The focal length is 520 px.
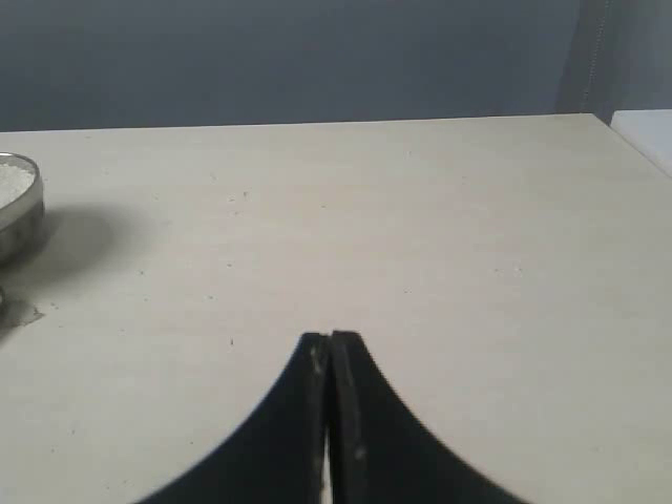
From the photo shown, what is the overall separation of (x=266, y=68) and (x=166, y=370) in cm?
64.6

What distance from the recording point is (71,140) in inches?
25.19

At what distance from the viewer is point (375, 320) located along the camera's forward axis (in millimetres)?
375

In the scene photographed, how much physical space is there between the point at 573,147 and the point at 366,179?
249 mm

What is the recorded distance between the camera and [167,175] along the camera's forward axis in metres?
0.559

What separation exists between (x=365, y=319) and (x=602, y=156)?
0.370 m

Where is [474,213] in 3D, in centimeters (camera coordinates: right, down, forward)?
(13.2, -1.6, 49.0)

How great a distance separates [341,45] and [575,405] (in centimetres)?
70.4

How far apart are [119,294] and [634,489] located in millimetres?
359

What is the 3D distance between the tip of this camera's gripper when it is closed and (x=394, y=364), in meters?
0.232

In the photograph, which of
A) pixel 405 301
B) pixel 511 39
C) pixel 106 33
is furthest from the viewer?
pixel 511 39

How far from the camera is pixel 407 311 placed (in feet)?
1.256

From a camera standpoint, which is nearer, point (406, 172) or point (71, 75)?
point (406, 172)

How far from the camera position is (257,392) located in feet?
1.064

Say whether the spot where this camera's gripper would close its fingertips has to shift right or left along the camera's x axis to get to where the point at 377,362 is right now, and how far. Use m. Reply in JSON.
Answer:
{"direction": "right", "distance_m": 0.029}

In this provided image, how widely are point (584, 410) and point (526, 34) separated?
74.9 centimetres

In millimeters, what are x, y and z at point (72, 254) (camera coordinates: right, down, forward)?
(-224, 20, 447)

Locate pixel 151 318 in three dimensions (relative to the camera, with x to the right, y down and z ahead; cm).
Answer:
(-13.4, 6.4, 38.1)

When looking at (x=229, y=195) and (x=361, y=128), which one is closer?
(x=229, y=195)

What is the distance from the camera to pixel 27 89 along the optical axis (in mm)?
857

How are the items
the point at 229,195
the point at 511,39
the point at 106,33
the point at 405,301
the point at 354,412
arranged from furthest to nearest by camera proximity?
the point at 511,39 → the point at 106,33 → the point at 229,195 → the point at 405,301 → the point at 354,412

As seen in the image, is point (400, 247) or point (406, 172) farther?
point (406, 172)

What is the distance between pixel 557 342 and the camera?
356 millimetres

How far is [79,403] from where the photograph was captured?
32.1cm

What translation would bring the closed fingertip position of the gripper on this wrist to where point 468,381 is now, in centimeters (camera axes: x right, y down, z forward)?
(8.6, 6.4, 20.9)

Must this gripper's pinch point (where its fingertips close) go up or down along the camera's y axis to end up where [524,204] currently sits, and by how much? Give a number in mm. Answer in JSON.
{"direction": "up", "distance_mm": 58}

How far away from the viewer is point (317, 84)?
897 millimetres
